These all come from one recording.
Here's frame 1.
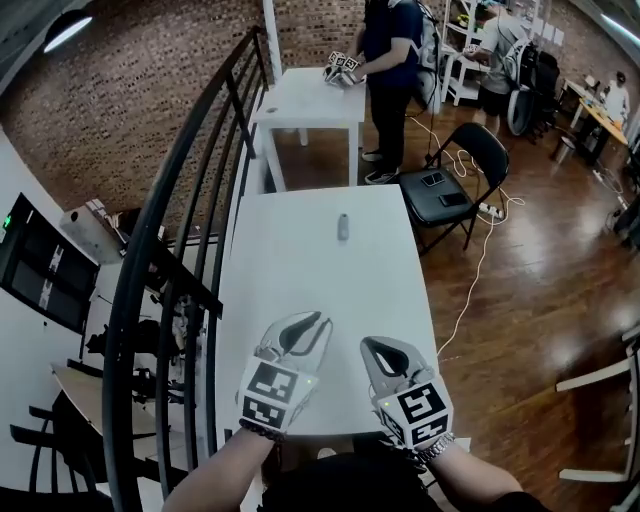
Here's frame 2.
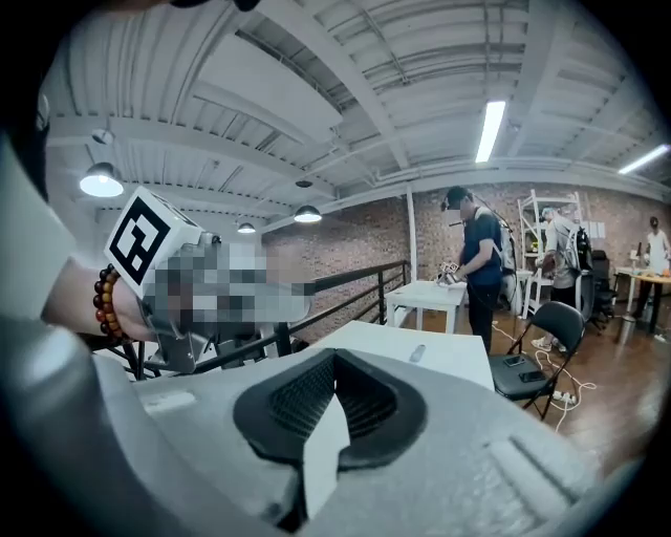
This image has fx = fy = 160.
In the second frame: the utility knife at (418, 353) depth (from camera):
0.4 m
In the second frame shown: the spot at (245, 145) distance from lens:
1.9 m
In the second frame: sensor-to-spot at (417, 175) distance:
2.5 m
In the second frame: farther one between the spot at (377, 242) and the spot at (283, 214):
the spot at (283, 214)
